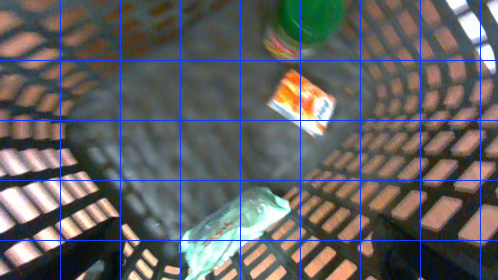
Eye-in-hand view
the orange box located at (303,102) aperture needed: 0.055 meters.
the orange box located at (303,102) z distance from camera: 0.310 meters.
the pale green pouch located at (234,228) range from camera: 0.250 meters.
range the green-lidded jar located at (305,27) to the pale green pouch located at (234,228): 0.214 meters.
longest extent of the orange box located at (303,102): 0.078 meters.
